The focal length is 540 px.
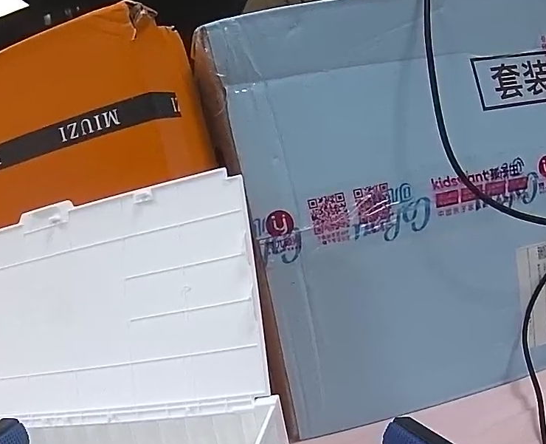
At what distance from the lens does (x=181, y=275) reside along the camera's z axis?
0.770 feet

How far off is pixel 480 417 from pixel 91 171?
283mm

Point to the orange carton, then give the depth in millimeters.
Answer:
[43, 129], 281 millimeters

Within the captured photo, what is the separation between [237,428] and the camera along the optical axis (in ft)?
0.697

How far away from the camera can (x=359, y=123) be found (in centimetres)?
34.0

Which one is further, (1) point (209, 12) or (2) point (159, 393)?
(1) point (209, 12)

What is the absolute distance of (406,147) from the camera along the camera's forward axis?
34.4cm

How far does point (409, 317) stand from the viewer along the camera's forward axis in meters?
0.350

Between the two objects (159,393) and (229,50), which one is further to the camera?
(229,50)

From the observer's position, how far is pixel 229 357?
22.0cm

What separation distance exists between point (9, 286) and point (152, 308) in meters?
0.084

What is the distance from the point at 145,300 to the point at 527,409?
0.254m

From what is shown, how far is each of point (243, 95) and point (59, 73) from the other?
110mm

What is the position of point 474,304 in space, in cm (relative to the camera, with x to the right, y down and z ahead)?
(13.8, 5.2, 35.5)

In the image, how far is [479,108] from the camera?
348mm

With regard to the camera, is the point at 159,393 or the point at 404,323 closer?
the point at 159,393

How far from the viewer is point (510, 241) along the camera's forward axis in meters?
0.355

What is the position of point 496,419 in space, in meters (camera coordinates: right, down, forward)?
(0.147, 0.121, 0.317)
